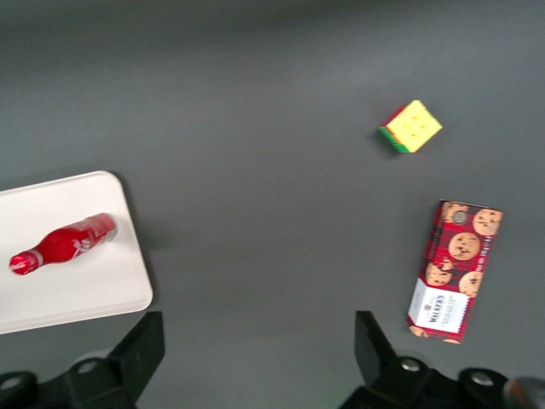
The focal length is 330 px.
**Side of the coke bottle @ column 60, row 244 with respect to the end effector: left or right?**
left

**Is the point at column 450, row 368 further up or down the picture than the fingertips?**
down

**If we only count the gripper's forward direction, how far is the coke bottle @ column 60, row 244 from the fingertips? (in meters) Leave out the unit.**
0.311

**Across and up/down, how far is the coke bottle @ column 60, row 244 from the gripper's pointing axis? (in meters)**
0.304 left, 0.045 down

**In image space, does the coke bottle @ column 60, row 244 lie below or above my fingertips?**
above

